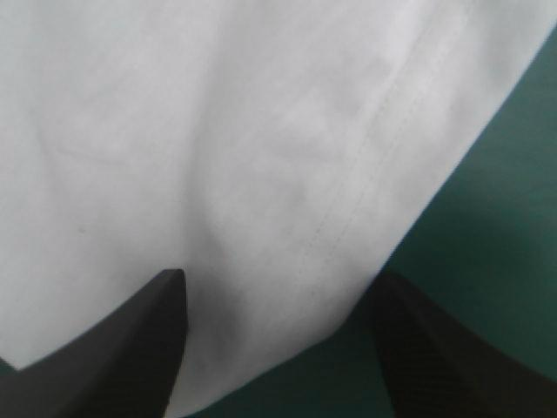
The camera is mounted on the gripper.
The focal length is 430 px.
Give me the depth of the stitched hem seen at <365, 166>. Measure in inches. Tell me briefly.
Along the camera's viewing axis, the stitched hem seen at <365, 166> is 4.2 inches out.
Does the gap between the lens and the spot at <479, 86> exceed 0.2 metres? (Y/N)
N
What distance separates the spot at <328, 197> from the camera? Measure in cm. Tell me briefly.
Looking through the camera, the spot at <328, 197> is about 11.0 centimetres away.
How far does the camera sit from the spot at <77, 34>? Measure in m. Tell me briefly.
Looking through the camera, the spot at <77, 34> is about 0.117 metres away.
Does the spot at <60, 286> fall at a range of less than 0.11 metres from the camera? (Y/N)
N
